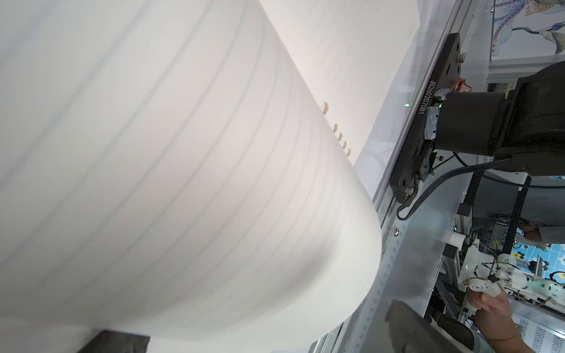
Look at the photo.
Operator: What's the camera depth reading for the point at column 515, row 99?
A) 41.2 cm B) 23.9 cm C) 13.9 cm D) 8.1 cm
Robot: B) 23.9 cm
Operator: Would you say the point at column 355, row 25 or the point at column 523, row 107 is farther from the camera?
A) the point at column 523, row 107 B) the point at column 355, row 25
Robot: A) the point at column 523, row 107
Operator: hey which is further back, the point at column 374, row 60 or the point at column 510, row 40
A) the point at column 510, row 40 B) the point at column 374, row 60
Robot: A) the point at column 510, row 40
